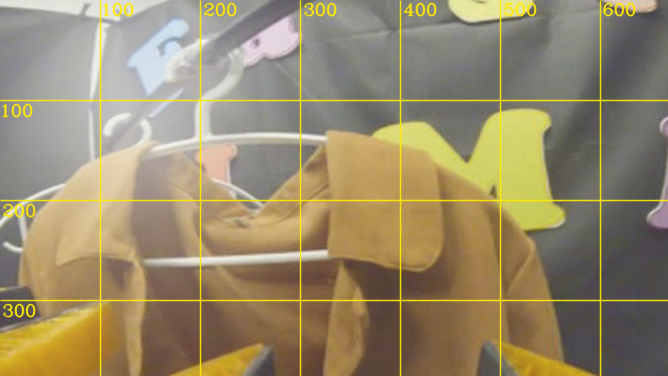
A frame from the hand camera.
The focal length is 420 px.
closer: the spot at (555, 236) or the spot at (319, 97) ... The spot at (555, 236).
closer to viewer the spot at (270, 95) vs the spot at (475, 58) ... The spot at (475, 58).
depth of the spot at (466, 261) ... 24.3 centimeters.
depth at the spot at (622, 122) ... 72.0 centimeters.
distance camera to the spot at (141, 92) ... 158.5 centimeters.
